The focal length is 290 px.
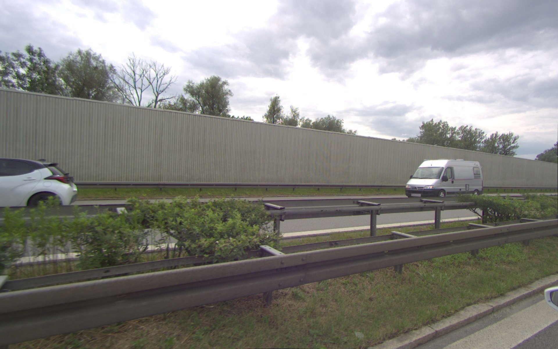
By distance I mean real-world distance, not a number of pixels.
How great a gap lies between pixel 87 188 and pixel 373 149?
2125 centimetres

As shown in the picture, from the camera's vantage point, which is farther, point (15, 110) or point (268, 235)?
point (15, 110)

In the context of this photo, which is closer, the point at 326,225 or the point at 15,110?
the point at 326,225

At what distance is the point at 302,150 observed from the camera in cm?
2053

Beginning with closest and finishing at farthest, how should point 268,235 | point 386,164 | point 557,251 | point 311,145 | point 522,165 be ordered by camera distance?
point 268,235 < point 557,251 < point 311,145 < point 386,164 < point 522,165

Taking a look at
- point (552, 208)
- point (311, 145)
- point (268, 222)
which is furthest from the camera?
point (311, 145)

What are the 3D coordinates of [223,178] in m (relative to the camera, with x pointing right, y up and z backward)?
(-3.58, -0.12, -17.62)

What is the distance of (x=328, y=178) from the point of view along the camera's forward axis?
21877mm

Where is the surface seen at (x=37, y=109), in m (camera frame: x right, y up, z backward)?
(-11.06, 2.93, -13.02)

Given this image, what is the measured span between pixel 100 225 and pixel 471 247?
4762mm

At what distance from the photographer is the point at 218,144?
17.4 meters

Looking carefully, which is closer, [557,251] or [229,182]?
[557,251]

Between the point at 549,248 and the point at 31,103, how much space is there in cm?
1867

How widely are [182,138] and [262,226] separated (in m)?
14.2

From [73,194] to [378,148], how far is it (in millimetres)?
22168

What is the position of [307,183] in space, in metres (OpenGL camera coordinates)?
(1.73, -0.45, -18.67)

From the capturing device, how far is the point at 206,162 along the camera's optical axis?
17074 mm

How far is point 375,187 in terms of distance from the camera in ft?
73.4

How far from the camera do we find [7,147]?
12575 millimetres

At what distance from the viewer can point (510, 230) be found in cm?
496

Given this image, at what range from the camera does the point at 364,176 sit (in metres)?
23.9

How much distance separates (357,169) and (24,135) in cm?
2075

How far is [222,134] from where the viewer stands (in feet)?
57.2
